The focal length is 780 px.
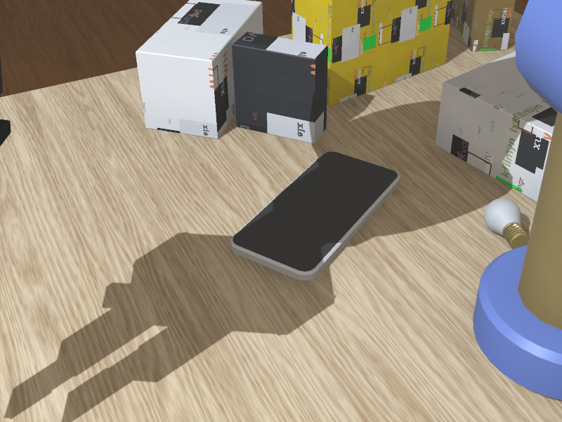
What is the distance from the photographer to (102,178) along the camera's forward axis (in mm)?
623

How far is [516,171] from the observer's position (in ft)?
1.941

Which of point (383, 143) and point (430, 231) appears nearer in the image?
point (430, 231)

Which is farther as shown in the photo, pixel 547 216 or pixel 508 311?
pixel 508 311

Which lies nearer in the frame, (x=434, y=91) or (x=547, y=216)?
(x=547, y=216)

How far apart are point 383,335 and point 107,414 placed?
17.1 cm

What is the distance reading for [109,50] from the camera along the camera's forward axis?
2.482 metres

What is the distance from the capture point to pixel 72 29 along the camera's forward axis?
8.576 feet

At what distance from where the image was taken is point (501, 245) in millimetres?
548

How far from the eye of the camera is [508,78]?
0.621 metres

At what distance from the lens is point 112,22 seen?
266.0cm

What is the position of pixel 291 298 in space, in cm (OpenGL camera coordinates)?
(0.7, -5.7, -50.8)

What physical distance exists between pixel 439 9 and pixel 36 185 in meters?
0.399

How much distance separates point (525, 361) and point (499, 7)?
0.450 metres

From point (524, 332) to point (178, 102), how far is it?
1.161 ft

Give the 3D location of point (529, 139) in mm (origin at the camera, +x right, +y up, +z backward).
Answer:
(182, 52, -570)

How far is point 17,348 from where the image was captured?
1.562 feet
